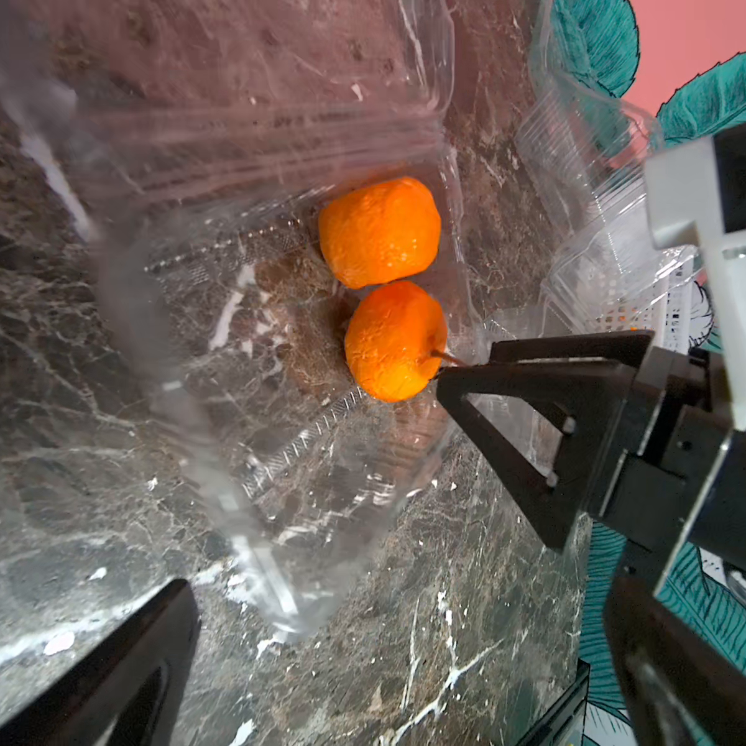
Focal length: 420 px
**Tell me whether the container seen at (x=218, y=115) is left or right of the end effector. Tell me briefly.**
Pretty sure it's left.

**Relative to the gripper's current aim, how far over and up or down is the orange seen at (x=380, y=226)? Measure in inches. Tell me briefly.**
Move the gripper 0.3 in left and 2.1 in up.

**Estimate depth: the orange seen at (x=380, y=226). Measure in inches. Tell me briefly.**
Its depth is about 7.3 in.

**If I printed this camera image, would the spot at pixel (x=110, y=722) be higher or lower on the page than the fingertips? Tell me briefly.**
The spot at pixel (x=110, y=722) is lower in the camera image.

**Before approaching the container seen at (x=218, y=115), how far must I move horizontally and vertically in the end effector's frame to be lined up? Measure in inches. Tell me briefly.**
Shift 2.8 in left and 3.7 in up.

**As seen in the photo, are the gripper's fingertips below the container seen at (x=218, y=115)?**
Yes.

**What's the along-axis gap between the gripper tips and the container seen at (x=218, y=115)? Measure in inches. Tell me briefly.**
About 5.2 in.

